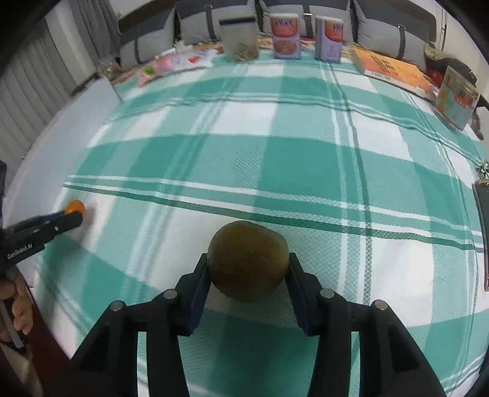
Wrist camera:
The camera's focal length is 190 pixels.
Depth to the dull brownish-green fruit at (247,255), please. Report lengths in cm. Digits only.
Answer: 9.2
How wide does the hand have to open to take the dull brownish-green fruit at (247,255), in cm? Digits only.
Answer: 4.4
